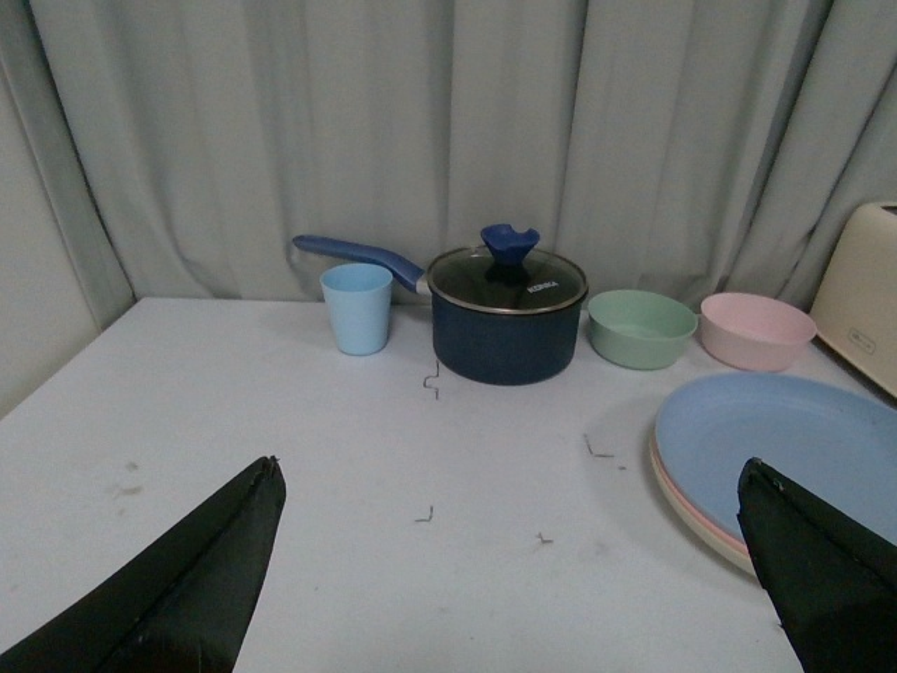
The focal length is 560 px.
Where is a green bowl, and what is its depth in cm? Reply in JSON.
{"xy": [642, 342], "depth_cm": 58.0}
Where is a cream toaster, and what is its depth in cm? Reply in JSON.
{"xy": [855, 304], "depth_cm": 60.0}
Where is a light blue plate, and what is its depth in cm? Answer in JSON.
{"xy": [830, 438], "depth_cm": 49.6}
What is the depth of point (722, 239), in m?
0.646
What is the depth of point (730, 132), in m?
0.587
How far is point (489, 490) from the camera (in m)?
0.449
